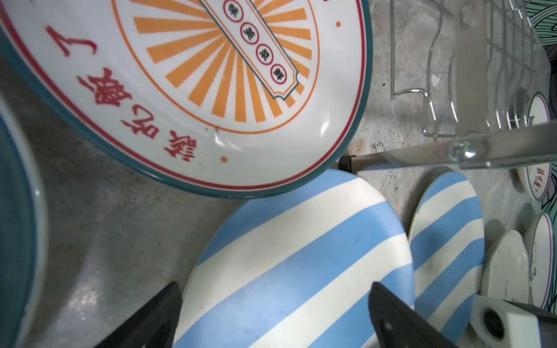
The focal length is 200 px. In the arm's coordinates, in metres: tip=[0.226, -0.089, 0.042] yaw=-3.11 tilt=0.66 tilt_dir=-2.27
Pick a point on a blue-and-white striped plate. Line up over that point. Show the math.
Blue-and-white striped plate: pixel (291, 264)
Spot straight below the gripper: (251, 267)
Error right in the image ≈ 0.029 m
Error up in the image ≈ -0.003 m
Image right, in the arm's axes = (cos(yaw), sin(yaw)) = (cos(-3.11), sin(-3.11)) = (-1.000, -0.032)
Image up, in the arm's axes = (-sin(yaw), cos(yaw)) = (0.032, -1.000)
Move = error right × image right + error up × image up = 0.029 × (-1.000, -0.032) + (-0.003) × (0.032, -1.000) = (-0.029, 0.002) m
Goal = tip + move = (0.226, -0.089) + (-0.029, 0.002) = (0.197, -0.087) m
Distance to move = √((-0.029)² + 0.002²) = 0.029 m
Lined up before moving (within 0.02 m)? 0.029 ≥ 0.02, so no
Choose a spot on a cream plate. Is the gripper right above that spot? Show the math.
Cream plate: pixel (217, 92)
Spot straight below the gripper: (251, 267)
Error right in the image ≈ -0.019 m
Error up in the image ≈ 0.098 m
Image right, in the arm's axes = (cos(yaw), sin(yaw)) = (cos(-3.11), sin(-3.11)) = (-1.000, -0.032)
Image up, in the arm's axes = (-sin(yaw), cos(yaw)) = (0.032, -1.000)
Move = error right × image right + error up × image up = -0.019 × (-1.000, -0.032) + 0.098 × (0.032, -1.000) = (0.022, -0.097) m
Goal = tip + move = (0.226, -0.089) + (0.022, -0.097) = (0.248, -0.186) m
Distance to move = √(0.022² + (-0.097)²) = 0.099 m
Lined up (within 0.02 m)? 0.099 ≥ 0.02, so no
